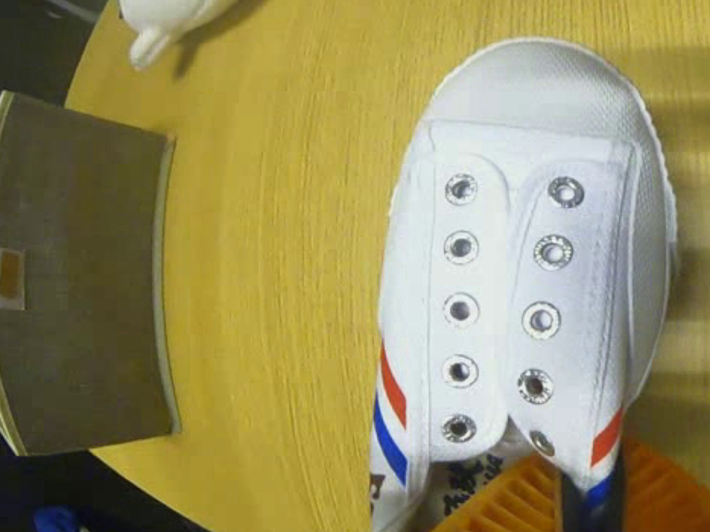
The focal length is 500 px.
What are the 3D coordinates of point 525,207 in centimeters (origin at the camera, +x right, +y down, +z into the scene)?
(4.0, -1.6, 11.4)

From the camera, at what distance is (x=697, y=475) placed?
17.3 cm

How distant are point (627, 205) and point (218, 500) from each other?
0.419m

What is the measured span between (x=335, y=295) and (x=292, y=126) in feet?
0.420

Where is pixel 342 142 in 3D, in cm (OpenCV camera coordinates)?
(-1.1, -8.2, 29.2)

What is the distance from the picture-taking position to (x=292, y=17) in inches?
13.43

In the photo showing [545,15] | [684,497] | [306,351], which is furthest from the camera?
[306,351]

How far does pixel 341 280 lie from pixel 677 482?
0.713ft

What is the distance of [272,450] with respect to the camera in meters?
0.328

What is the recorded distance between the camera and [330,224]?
0.293 metres

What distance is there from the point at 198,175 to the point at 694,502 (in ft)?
1.265

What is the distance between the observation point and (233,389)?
1.143 ft

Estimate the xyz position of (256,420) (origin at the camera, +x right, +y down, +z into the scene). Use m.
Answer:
(-0.079, 0.118, 0.335)

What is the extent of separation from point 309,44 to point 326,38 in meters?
0.015

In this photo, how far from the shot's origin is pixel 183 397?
1.284ft

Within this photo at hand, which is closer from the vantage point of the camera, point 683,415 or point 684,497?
point 684,497

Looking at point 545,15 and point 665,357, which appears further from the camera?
point 545,15

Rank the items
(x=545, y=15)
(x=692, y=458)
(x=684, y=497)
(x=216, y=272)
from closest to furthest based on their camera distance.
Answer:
(x=684, y=497)
(x=692, y=458)
(x=545, y=15)
(x=216, y=272)

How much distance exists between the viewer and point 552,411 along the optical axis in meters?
0.108

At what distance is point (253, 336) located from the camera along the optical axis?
1.088 feet

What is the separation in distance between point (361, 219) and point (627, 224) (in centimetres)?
18.9

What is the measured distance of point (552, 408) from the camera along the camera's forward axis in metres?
0.108

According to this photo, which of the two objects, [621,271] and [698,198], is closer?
[621,271]
